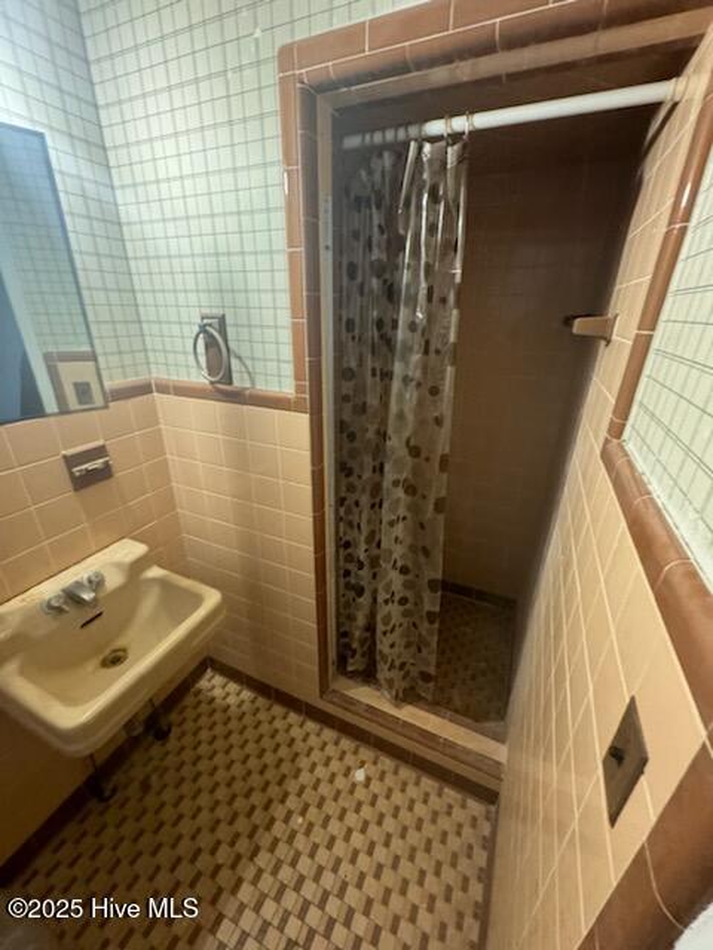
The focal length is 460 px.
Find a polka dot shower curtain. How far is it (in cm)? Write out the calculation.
Pixel: (395, 408)
Opposite edges: (386, 693), (413, 146)
Span in the image = sqrt((413 - 386)^2 + (693 - 146)^2) = 548 px
Physical span: about 157.1 cm
Depth = focal length * physical span / span in the image = 460 * 157.1 / 548 = 131.9 cm
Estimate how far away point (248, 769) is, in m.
1.473
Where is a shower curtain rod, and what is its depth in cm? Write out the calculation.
Pixel: (520, 115)
Opposite edges: (342, 144), (678, 91)
Span in the image = sqrt((678 - 342)^2 + (144 - 91)^2) = 340 px
Physical span: about 68.7 cm
Depth = focal length * physical span / span in the image = 460 * 68.7 / 340 = 92.9 cm
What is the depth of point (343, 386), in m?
1.330
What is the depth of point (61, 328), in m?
1.147
